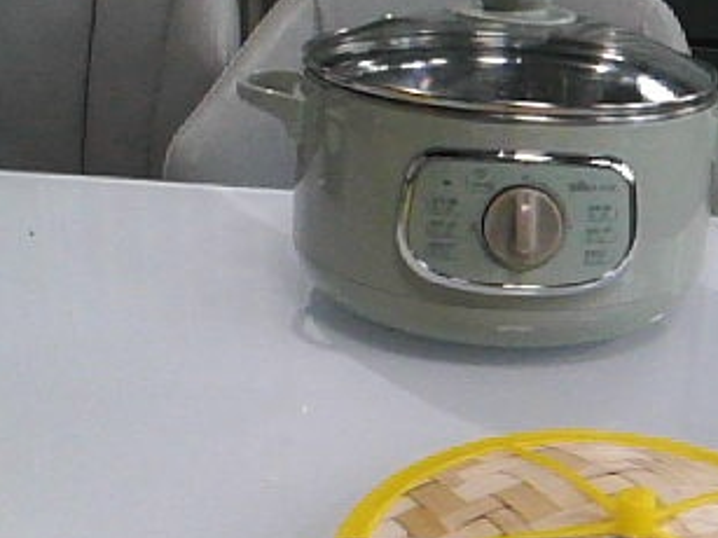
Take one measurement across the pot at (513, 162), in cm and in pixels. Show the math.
Actual size ~ 25.7 cm
Opposite edges: (304, 263), (715, 75)
Apparent size = sqrt((715 - 304)**2 + (263 - 75)**2) = 452 px
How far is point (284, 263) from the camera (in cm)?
74.3
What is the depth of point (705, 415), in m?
0.587
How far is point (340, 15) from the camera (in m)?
1.022
